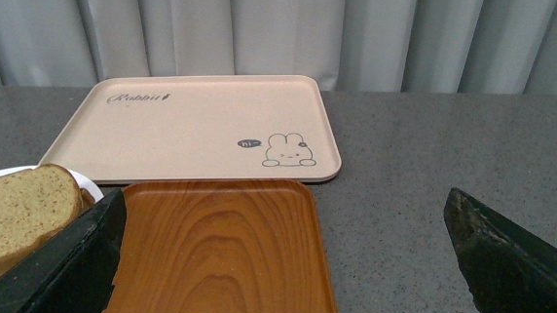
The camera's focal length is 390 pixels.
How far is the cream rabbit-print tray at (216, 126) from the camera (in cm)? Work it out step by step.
True size ≈ 37.6 cm
Edges: (61, 131), (330, 128)
Apparent size = √((330 − 61)² + (131 − 128)²) = 269 px
Distance = focal length × true size ÷ apparent size = 390 × 37.6 ÷ 269 = 54.5 cm
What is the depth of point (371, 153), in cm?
50.6
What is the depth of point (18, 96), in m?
0.654
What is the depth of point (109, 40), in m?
0.622
